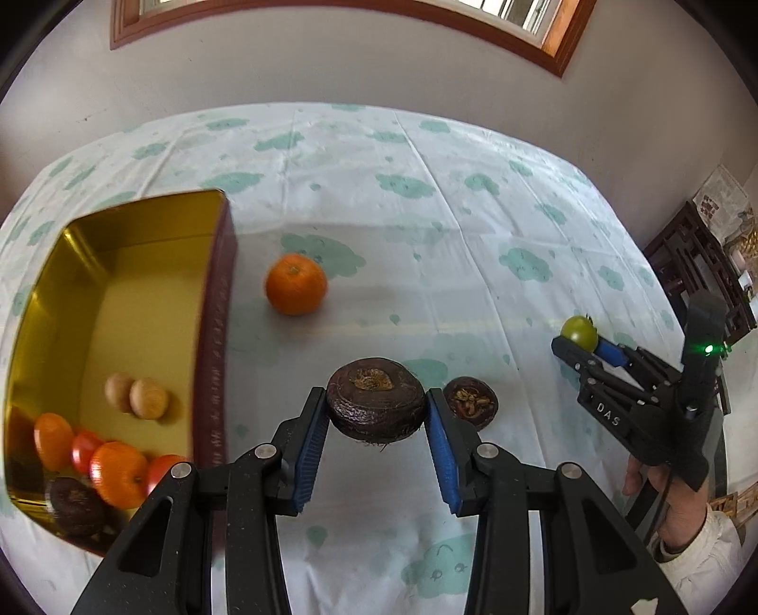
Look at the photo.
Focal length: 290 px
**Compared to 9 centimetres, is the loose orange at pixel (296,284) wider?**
no

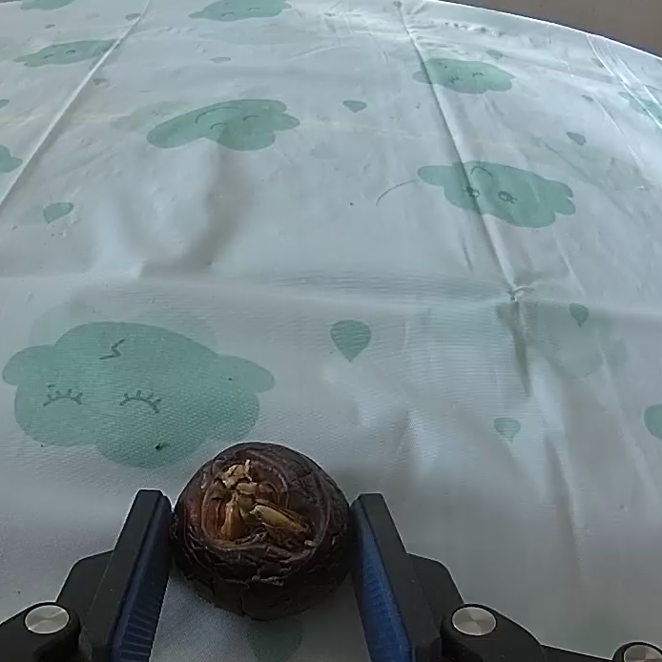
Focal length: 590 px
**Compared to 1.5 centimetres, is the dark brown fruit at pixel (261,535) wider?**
yes

